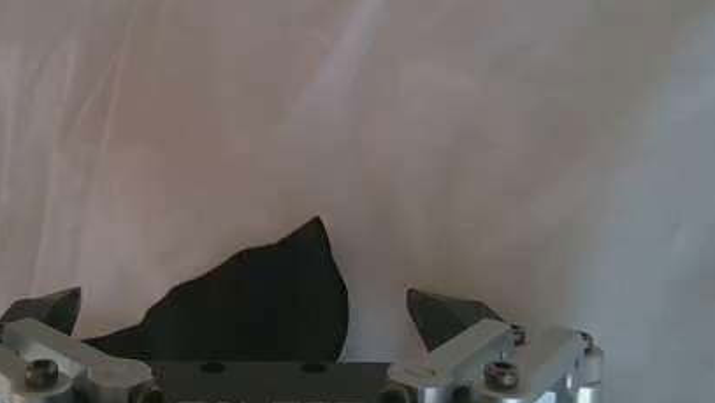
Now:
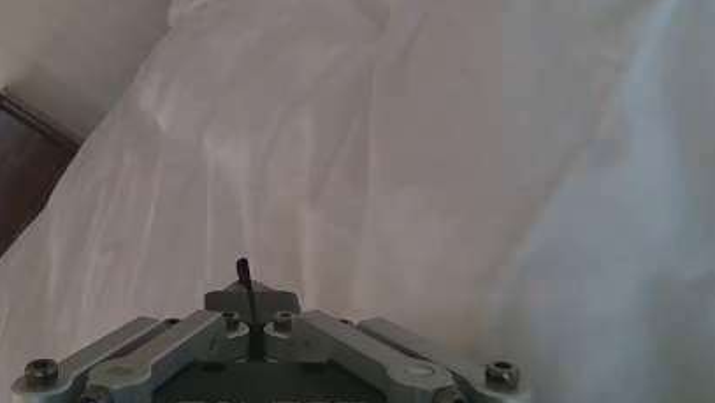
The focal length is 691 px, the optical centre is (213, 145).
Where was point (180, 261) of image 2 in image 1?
out of view
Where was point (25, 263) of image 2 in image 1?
out of view
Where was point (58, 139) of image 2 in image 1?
out of view
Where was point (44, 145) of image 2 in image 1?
out of view
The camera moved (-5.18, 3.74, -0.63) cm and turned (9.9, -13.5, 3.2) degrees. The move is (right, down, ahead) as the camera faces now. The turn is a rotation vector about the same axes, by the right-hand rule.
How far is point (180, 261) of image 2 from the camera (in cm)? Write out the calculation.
Match in image 1: out of view, so can't triangulate
Estimated depth ≈ 58.6 cm
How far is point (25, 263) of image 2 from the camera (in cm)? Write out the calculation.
Match in image 1: out of view, so can't triangulate
Estimated depth ≈ 121.8 cm
